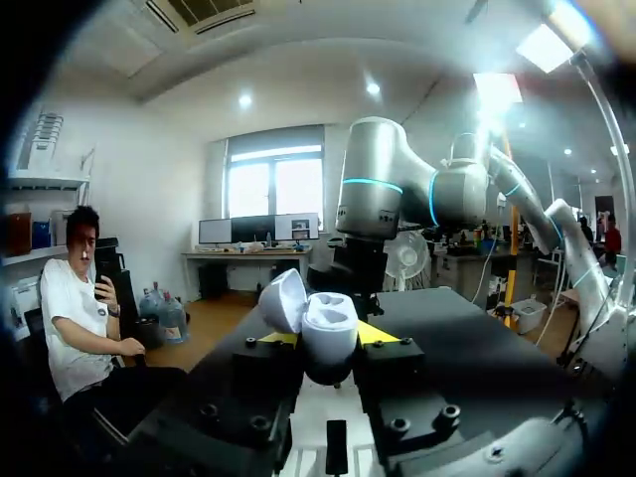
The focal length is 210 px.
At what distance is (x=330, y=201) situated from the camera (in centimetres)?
290.8

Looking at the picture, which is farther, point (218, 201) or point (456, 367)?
point (218, 201)

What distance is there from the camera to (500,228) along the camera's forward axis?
8.495 ft

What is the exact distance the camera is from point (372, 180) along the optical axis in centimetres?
26.9

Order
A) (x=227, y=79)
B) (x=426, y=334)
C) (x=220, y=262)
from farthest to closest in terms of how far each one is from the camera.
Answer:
(x=220, y=262)
(x=227, y=79)
(x=426, y=334)

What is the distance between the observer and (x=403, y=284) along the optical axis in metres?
1.181

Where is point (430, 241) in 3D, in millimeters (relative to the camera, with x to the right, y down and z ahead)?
(930, -10, 1724)

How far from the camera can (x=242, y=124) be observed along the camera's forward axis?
2529 mm

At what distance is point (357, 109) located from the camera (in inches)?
95.06

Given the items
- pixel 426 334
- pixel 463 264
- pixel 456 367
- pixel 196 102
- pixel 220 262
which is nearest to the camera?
pixel 456 367

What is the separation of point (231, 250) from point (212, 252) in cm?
24.8

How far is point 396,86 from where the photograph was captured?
187.2 cm

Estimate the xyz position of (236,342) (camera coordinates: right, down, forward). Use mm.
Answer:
(-204, 222, 398)

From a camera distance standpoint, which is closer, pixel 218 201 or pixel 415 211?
pixel 415 211

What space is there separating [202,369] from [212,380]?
4.1cm

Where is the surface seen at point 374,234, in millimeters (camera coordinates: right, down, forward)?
(64, -12, 281)

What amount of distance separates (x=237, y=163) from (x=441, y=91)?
3197 millimetres

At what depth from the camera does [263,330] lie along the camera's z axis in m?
0.462

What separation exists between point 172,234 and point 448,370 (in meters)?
2.947

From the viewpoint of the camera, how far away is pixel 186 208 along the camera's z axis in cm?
245.2

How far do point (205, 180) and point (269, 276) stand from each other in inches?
74.42

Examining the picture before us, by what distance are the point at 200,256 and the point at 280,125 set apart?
216.6 cm
